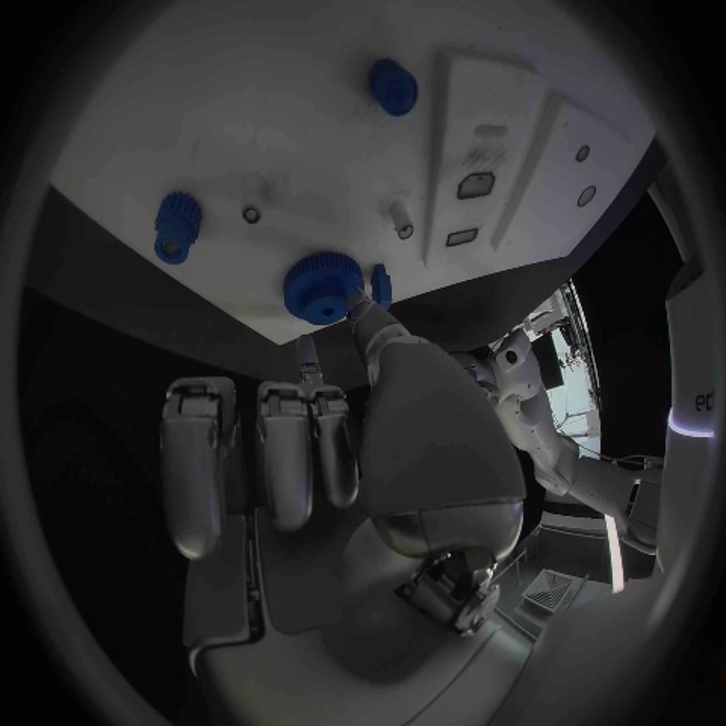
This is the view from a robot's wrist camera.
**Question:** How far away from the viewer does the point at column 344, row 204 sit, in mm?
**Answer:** about 96 mm

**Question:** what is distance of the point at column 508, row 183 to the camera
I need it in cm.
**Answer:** about 8.5 cm

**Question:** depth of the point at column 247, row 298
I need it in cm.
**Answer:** about 13.9 cm

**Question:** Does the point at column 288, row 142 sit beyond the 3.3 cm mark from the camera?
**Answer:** yes

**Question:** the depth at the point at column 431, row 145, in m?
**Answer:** about 0.072 m

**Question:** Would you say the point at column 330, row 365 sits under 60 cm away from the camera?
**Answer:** yes

